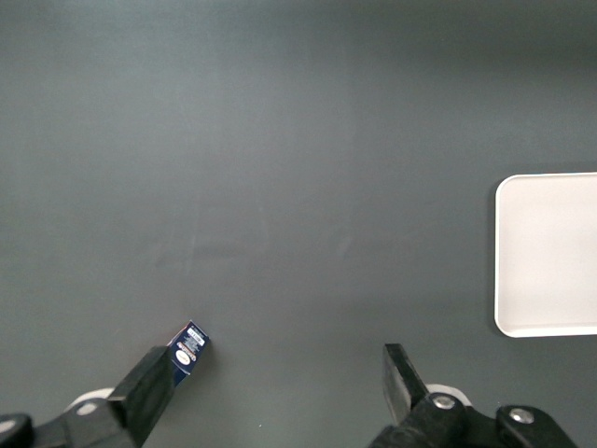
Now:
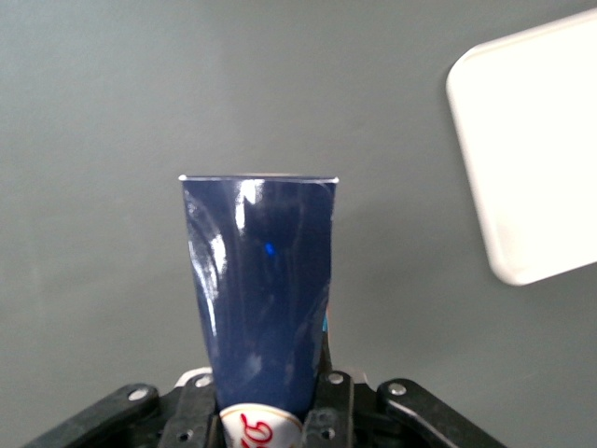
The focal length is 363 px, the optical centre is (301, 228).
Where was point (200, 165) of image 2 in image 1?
[312, 204]
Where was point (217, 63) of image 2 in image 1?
[343, 145]
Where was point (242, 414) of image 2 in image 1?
moved
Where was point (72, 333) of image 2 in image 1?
[198, 286]
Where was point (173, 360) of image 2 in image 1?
[255, 322]
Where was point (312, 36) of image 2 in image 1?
[405, 145]
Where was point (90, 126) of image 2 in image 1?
[253, 161]
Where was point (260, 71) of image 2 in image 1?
[367, 157]
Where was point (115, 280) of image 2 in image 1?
[236, 260]
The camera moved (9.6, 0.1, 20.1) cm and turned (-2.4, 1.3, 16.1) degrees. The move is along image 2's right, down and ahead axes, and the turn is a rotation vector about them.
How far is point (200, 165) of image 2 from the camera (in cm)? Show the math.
Same point in image 1: (312, 204)
Lens distortion: small
Corrected for the turn = (312, 204) rotated by (2.4, -1.3, -16.1) degrees = (295, 188)
Parallax in x = 295 - 200 = 95 px
Pixels from centre = 295 - 301 = -6 px
Depth = (focal length * move right - pixels from centre * move ahead) / parallax = (363 * 9.6 - (-6) * 20.1) / 95 = (3484.8 - (-120.6)) / 95 = 3605.4 / 95 = 38.0 cm
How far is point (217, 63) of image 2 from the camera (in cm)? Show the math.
Same point in image 1: (343, 145)
Lens distortion: small
Corrected for the turn = (343, 145) rotated by (2.4, -1.3, -16.1) degrees = (308, 122)
Parallax in x = 308 - 217 = 91 px
Pixels from centre = 308 - 301 = 7 px
Depth = (focal length * move right - pixels from centre * move ahead) / parallax = (363 * 9.6 - 7 * 20.1) / 91 = (3484.8 - 140.7) / 91 = 3344.1 / 91 = 36.7 cm
